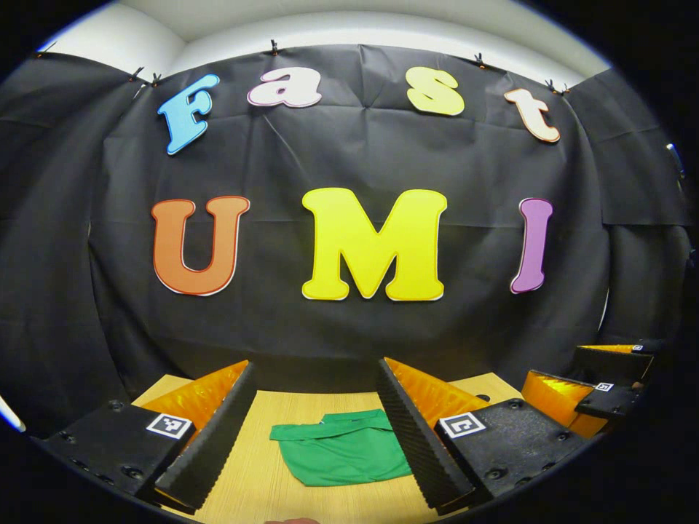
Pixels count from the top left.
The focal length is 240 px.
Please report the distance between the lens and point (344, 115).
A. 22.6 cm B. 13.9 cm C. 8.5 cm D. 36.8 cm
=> D
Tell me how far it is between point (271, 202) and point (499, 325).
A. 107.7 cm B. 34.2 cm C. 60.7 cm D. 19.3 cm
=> C
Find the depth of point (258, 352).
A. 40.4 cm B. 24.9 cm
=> A
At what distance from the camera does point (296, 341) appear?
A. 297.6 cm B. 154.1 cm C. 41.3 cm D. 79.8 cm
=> C
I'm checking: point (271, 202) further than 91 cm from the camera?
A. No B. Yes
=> A
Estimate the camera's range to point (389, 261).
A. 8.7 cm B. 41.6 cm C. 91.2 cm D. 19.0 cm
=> B
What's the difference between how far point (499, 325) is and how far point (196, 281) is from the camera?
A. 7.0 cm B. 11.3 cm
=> B
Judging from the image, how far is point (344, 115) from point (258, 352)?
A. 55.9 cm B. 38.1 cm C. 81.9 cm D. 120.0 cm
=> A
